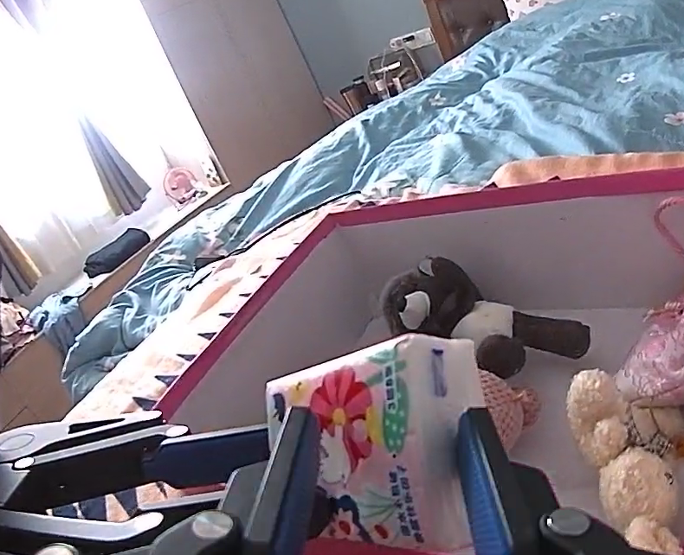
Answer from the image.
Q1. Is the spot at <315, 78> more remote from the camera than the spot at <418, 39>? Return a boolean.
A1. true

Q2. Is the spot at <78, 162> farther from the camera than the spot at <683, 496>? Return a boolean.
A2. true

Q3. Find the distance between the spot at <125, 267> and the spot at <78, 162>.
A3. 2.1 feet

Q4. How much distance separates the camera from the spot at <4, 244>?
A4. 6.8 feet

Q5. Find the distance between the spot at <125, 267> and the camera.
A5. 7.4 feet

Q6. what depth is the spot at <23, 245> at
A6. 7.2 feet

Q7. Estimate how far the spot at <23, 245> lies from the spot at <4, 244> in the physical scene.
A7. 0.4 feet

